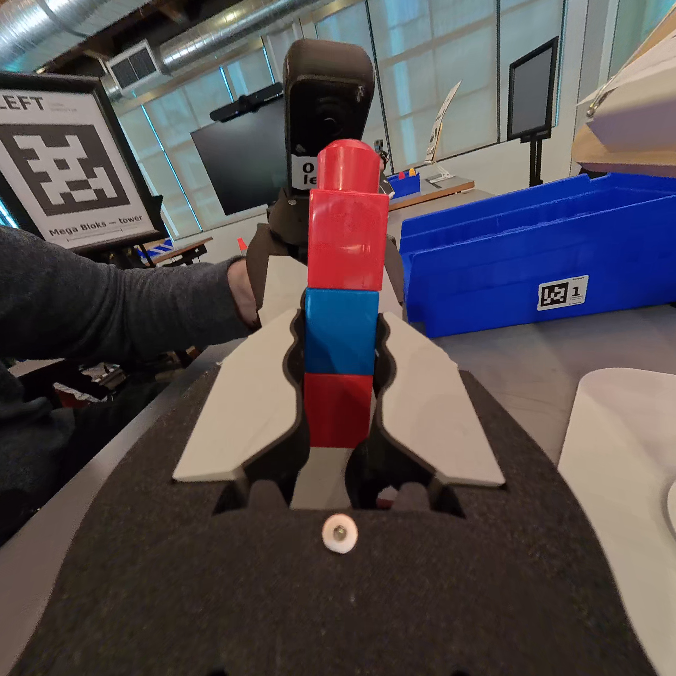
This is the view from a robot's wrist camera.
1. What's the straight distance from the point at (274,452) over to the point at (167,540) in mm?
about 25 millimetres
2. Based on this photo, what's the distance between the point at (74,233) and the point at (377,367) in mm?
about 780 millimetres
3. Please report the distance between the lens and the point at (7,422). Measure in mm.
about 269 millimetres
